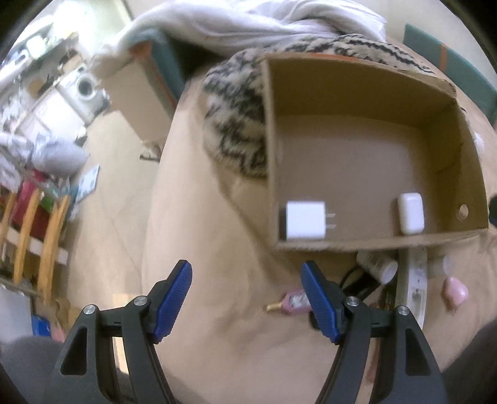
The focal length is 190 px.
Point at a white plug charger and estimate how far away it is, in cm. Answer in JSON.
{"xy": [306, 220], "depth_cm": 19.4}
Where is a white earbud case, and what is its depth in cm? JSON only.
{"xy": [411, 213], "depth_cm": 17.4}
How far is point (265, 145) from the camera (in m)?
0.23
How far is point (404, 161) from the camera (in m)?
0.20
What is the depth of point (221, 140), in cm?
24.9
